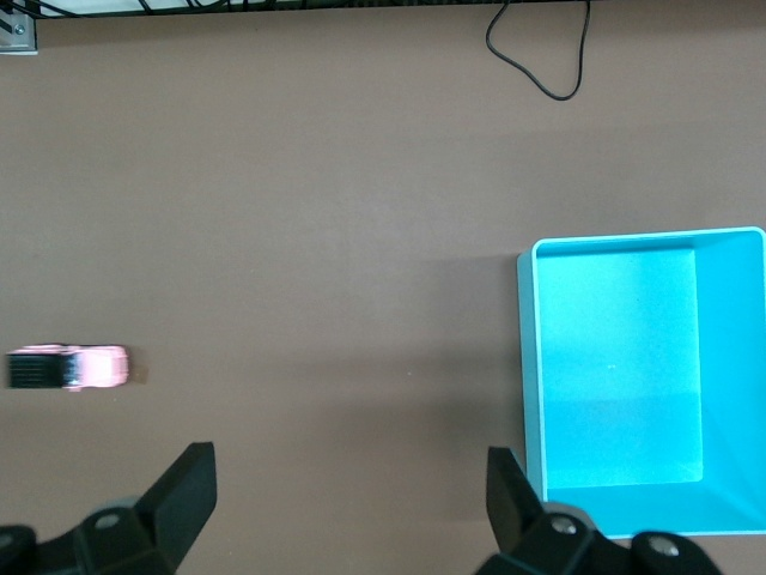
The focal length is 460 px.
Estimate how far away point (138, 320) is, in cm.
59.6
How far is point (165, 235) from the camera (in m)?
0.592
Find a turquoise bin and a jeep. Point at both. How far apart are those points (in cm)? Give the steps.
Turquoise bin: pixel (527, 383), depth ≈ 55.1 cm
Jeep: pixel (66, 368), depth ≈ 55.2 cm
Difference in the image plane ≈ 55.3 cm
Depth difference = 55.2 − 55.1 = 0.1 cm
Total distance = √(difference in the image plane² + depth difference²) = √(55.3² + 0.1²) = 55.3 cm
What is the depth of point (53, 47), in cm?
59.2
